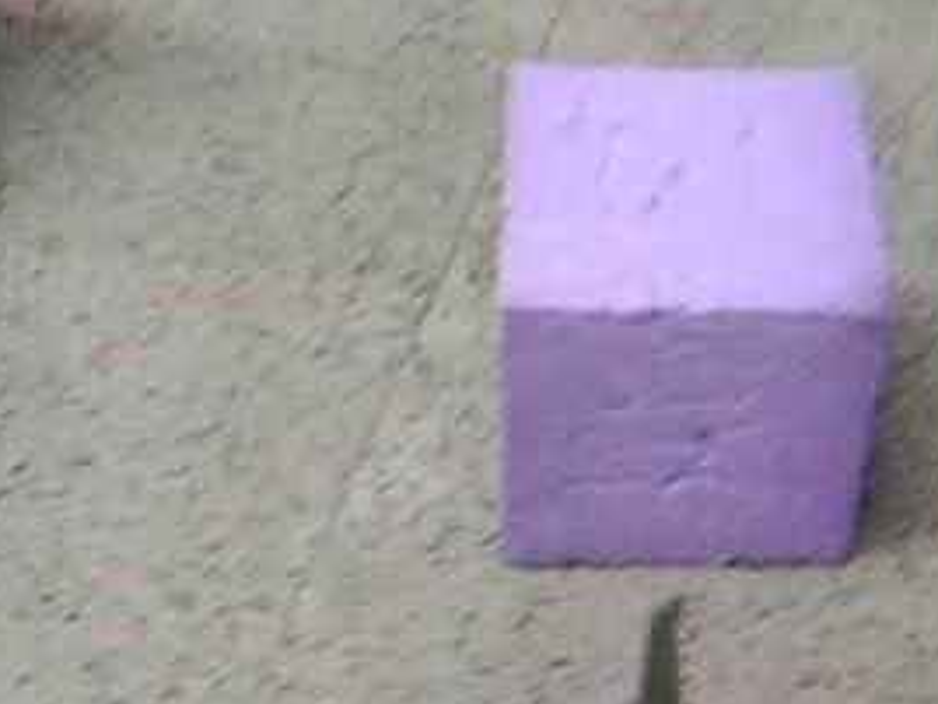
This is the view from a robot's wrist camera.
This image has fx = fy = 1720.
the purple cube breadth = 2.2 inches
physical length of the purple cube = 3.2 inches
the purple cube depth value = 10.4 inches
